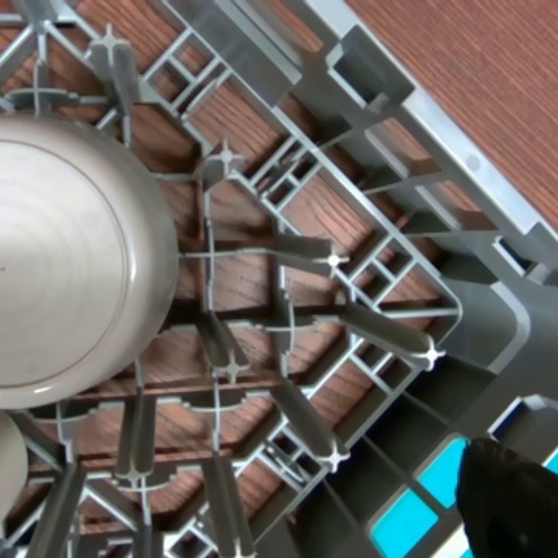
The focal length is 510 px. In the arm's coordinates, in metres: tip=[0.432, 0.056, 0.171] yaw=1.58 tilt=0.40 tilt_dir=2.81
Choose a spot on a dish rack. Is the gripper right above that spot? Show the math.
Dish rack: pixel (475, 318)
Where the gripper would land: (173, 323)
Offset right in the picture ≈ 0.154 m
Offset up in the picture ≈ 0.003 m
Picture right, in the arm's axes = (cos(yaw), sin(yaw)) = (cos(1.58), sin(1.58)) = (-0.009, 1.000)
Picture up, in the arm's axes = (-sin(yaw), cos(yaw)) = (-1.000, -0.009)
Move = offset right * picture right + offset up * picture up = 0.154 * (-0.009, 1.000) + 0.003 * (-1.000, -0.009) = (-0.004, 0.154) m
Target = tip + move = (0.432, 0.056) + (-0.004, 0.154) = (0.428, 0.210) m
Distance to move = sqrt((-0.004)^2 + 0.154^2) = 0.154 m
Lined up (within 0.02 m)? 0.154 >= 0.02, so no
